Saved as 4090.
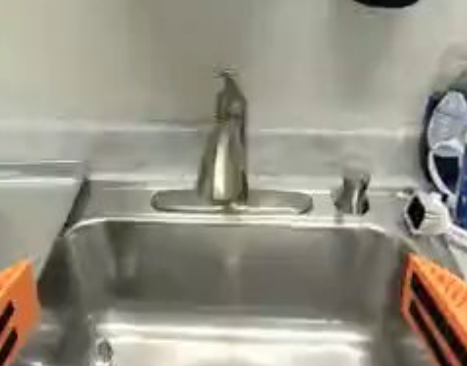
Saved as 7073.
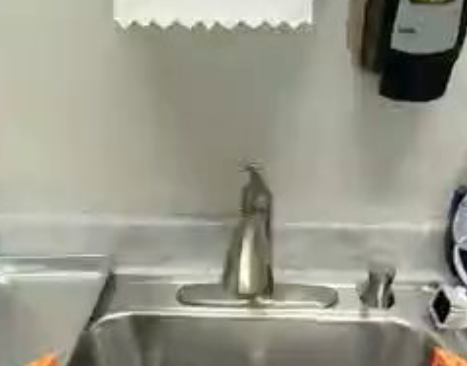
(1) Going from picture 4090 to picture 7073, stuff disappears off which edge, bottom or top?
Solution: bottom
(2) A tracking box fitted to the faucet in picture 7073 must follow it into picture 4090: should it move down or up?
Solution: up
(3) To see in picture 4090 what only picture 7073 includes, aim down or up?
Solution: up
